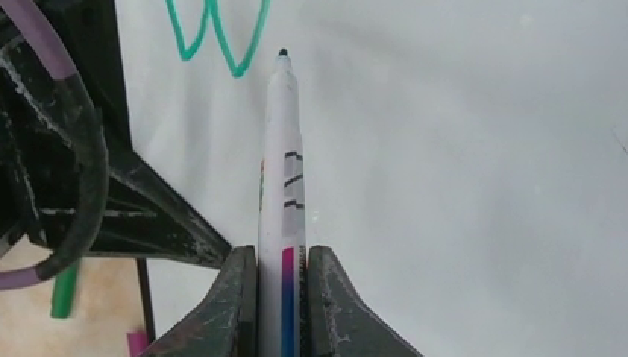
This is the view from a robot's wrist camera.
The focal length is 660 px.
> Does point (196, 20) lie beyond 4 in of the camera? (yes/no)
yes
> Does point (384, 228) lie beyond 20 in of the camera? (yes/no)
no
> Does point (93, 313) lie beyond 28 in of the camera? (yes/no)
no
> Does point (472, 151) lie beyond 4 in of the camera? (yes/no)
yes
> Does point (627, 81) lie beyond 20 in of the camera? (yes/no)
no
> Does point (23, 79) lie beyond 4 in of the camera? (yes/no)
yes
